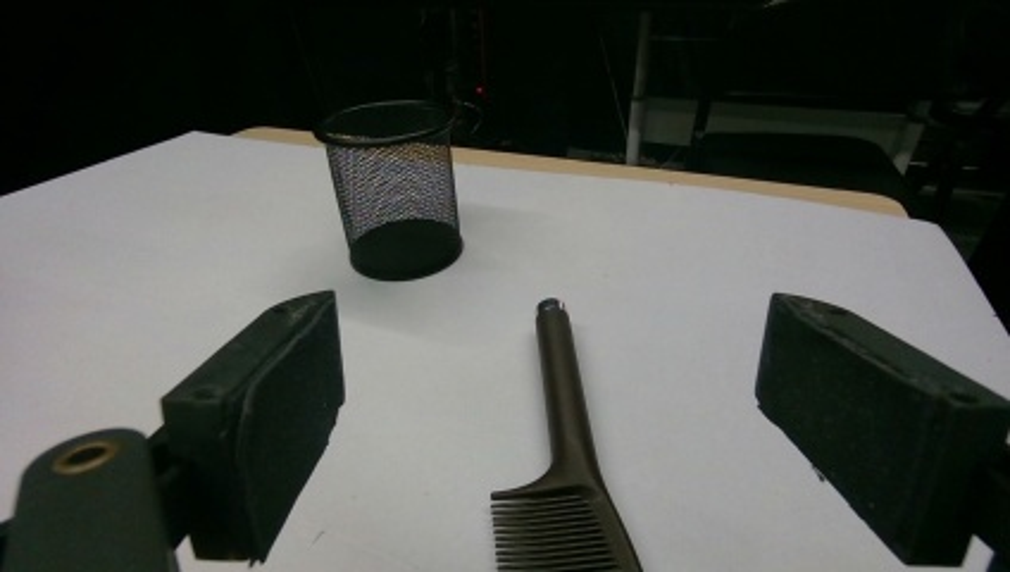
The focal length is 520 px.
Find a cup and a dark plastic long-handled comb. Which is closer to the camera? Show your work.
Cup: pixel (408, 237), depth: about 33.5 cm
Dark plastic long-handled comb: pixel (558, 530), depth: about 18.8 cm
Compare the depths: 18.8 < 33.5
Answer: dark plastic long-handled comb
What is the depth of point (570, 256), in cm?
36.6
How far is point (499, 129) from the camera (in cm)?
210.5
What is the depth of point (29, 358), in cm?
29.8
